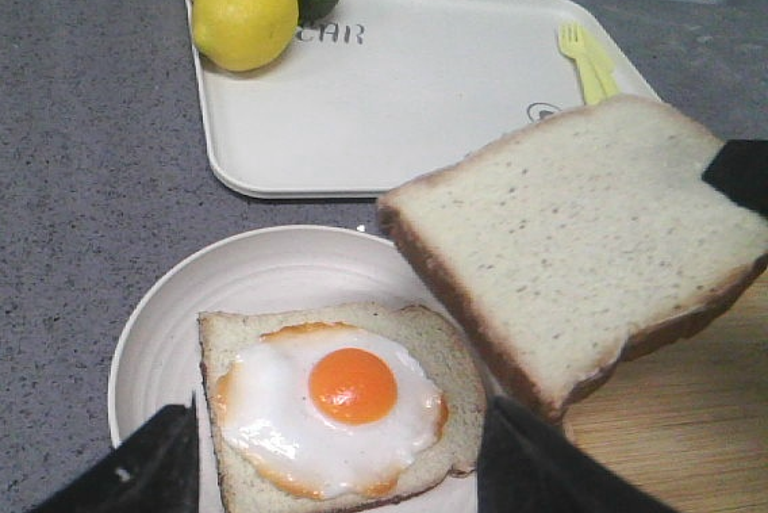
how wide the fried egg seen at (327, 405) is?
~0.088 m
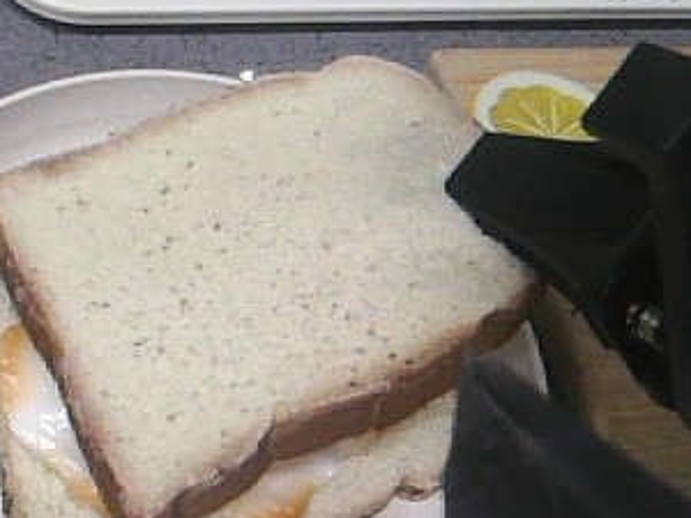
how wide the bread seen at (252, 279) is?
~0.117 m
